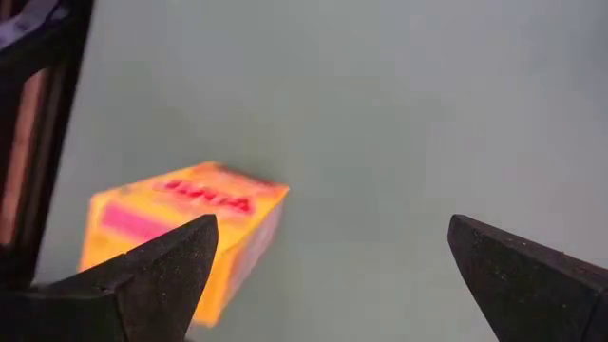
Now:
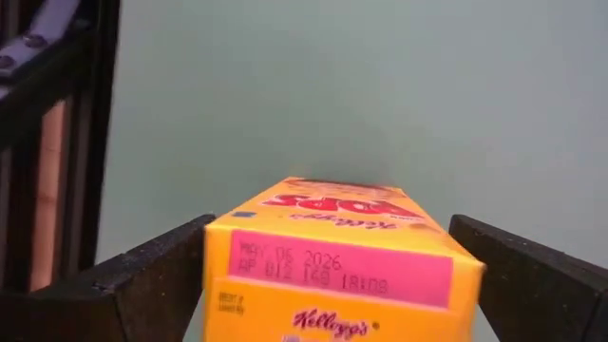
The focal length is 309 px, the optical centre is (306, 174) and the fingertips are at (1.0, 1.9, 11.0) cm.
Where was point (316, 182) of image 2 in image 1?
[224, 172]
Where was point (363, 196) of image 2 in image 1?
[241, 190]
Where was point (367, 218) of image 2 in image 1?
[206, 209]
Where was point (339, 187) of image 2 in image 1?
[235, 179]
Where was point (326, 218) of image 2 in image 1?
[176, 205]
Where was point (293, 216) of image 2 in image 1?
[156, 199]
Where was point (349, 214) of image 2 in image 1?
[198, 204]
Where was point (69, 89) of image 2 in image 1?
[49, 61]
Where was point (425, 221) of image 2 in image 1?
[245, 218]
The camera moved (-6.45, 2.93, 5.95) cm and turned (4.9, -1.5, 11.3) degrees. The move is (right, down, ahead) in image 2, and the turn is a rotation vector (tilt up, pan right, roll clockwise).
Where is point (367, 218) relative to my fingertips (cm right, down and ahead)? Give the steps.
Same point in image 1: (206, 209)
Lens distortion: small
With the camera's turn undone = (206, 209) rotated by (-4.9, 1.5, -11.3) degrees = (225, 254)
Disparity in x = 225 - 367 = -142 px
Pixels from centre = 225 - 306 = -81 px
Depth = (focal length * move right - pixels from centre * move ahead) / disparity = (309 * (-6.45) - (-81) * 5.95) / (-142) = (-1993.05 - (-481.95)) / (-142) = -1511.1 / (-142) = 10.6 cm
Right of the camera = (x - centre x) * depth / focal length = (367 - 306) * 10.6 / 309 = 2.1 cm
Down from the camera = (y - centre y) * depth / focal length = (218 - 174) * 10.6 / 309 = 1.5 cm
Offset = (right, down, depth) - fingertips = (2.1, 1.5, 10.6) - (1.0, 1.9, 11.0) = (1.1, -0.4, -0.4) cm
Would the fingertips close on that exact spot? yes
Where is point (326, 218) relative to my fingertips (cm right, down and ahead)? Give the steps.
Same point in image 1: (176, 205)
Lens distortion: small
With the camera's turn undone = (176, 205) rotated by (-4.9, 1.5, -11.3) degrees = (195, 256)
Disparity in x = 195 - 326 = -131 px
Pixels from centre = 195 - 306 = -111 px
Depth = (focal length * move right - pixels from centre * move ahead) / disparity = (309 * (-6.45) - (-111) * 5.95) / (-131) = (-1993.05 - (-660.45)) / (-131) = -1332.6 / (-131) = 10.2 cm
Right of the camera = (x - centre x) * depth / focal length = (326 - 306) * 10.2 / 309 = 0.7 cm
Down from the camera = (y - centre y) * depth / focal length = (218 - 174) * 10.2 / 309 = 1.5 cm
Offset = (right, down, depth) - fingertips = (0.7, 1.5, 10.2) - (1.0, 1.9, 11.0) = (-0.3, -0.4, -0.8) cm
Would the fingertips close on that exact spot? yes
